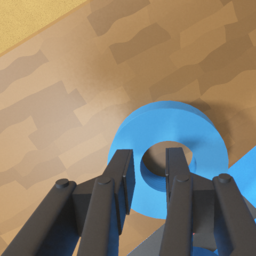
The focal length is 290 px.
- Relative to the gripper, how far over to the left or right is the roll of tape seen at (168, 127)?
- Right: 9 millimetres.
- What forward distance along the gripper's pointing direction separates the fingertips from the roll of tape?
- Approx. 21 millimetres.
